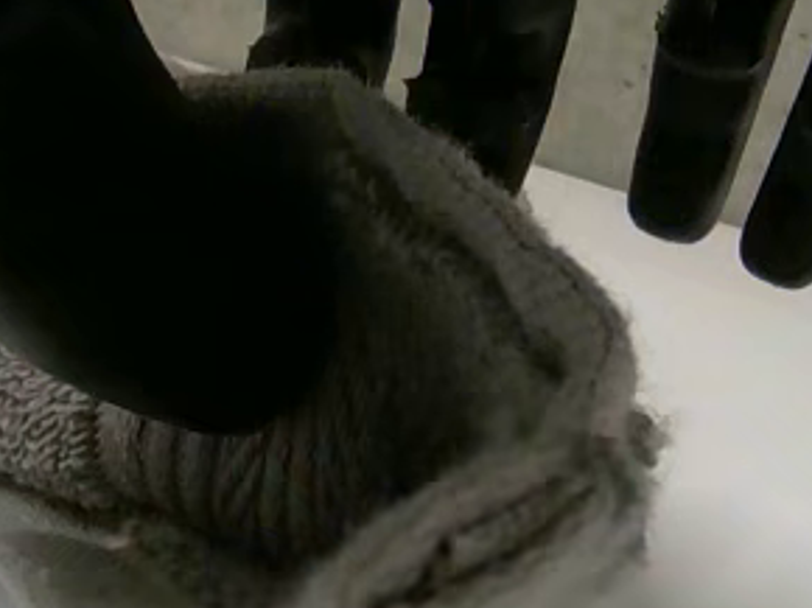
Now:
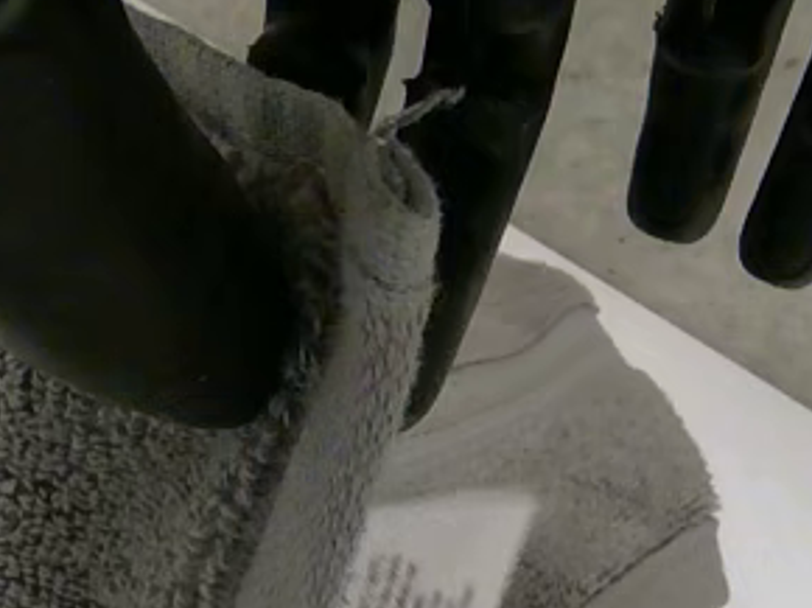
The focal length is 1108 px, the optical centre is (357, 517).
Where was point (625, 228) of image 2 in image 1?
hidden
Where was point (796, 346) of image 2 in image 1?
out of view
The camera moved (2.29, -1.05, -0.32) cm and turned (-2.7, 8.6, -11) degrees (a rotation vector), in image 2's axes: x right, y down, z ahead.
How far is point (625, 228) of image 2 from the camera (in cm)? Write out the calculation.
Same point in image 1: hidden, so can't triangulate
Depth by eye ~ 60.7 cm
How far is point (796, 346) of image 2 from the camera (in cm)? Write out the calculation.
Same point in image 1: out of view, so can't triangulate
Depth by eye ~ 58.3 cm
